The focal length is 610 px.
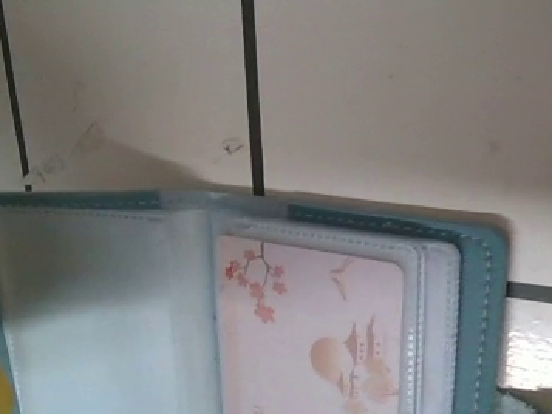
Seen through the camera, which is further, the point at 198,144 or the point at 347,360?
the point at 198,144

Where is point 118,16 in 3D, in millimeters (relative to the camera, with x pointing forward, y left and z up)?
(186, 45, 55)

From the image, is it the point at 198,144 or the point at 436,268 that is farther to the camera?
the point at 198,144

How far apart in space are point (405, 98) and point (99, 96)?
0.101 metres

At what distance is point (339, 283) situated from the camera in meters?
0.150

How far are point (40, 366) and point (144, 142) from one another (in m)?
0.075

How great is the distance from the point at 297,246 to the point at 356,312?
0.074ft

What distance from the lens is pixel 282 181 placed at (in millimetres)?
165

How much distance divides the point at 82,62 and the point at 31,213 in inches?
2.02

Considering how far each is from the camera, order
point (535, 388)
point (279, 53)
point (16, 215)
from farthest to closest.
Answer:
point (16, 215) > point (279, 53) > point (535, 388)

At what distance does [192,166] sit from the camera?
0.182 metres

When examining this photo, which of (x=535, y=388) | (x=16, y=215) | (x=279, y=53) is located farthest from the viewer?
(x=16, y=215)

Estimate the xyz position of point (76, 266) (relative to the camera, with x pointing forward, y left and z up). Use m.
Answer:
(0.181, 0.056, -0.017)

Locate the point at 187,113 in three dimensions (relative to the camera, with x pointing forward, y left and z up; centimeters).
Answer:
(17.9, 2.4, 2.6)

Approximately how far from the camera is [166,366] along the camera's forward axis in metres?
0.186

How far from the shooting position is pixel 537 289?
13.1 cm

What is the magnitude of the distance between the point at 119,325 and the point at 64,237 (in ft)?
0.098

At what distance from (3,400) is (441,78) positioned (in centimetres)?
12.1

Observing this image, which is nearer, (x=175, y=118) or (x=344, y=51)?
(x=344, y=51)

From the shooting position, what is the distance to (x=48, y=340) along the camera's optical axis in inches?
7.46

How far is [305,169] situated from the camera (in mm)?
160

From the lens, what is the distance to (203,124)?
0.176 metres

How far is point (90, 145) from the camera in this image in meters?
0.204
